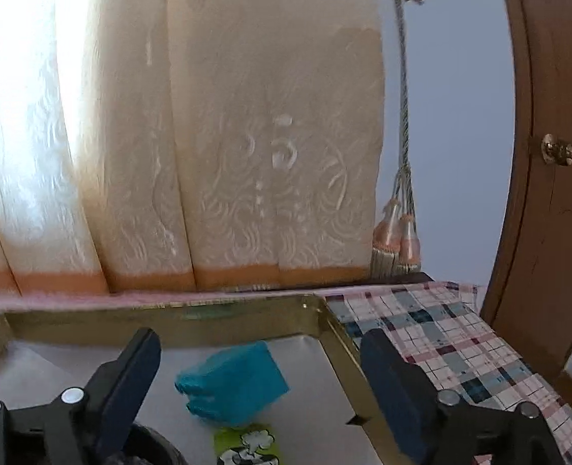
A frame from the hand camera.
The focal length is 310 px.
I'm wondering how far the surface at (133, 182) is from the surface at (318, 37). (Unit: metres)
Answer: 0.226 m.
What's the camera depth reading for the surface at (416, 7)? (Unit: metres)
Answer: 0.323 m.
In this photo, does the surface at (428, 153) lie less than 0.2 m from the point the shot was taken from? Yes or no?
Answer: No.
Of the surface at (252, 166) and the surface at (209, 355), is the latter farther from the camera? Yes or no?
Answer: No.
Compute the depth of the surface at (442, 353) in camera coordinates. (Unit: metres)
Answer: 0.241 m.
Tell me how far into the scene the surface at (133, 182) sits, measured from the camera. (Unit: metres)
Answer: 0.276 m.
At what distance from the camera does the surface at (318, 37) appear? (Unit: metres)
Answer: 0.253 m.
